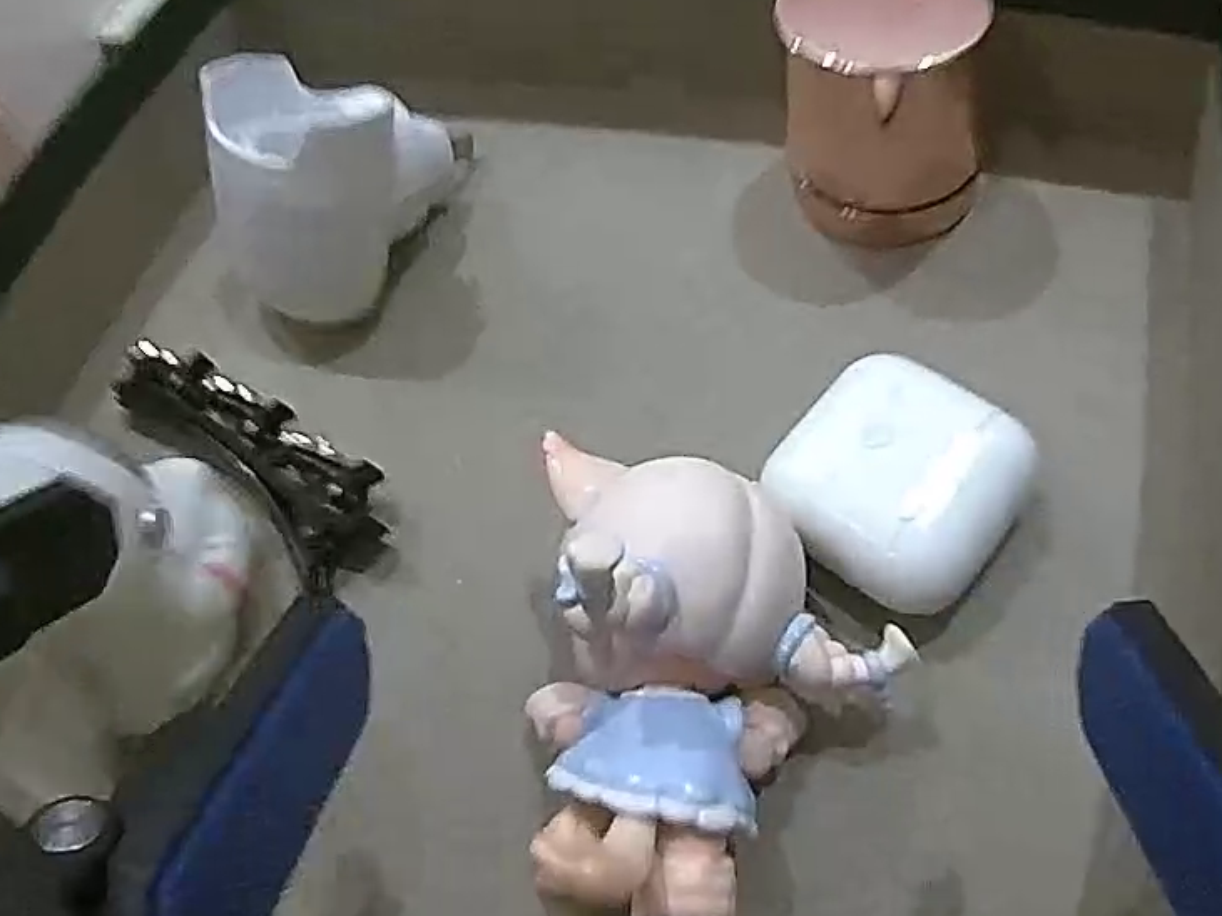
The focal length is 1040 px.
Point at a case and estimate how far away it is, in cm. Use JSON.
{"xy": [901, 480], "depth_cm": 17.2}
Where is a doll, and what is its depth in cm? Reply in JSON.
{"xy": [672, 669], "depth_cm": 15.1}
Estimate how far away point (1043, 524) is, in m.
0.187
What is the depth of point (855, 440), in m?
0.179
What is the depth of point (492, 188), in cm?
26.0
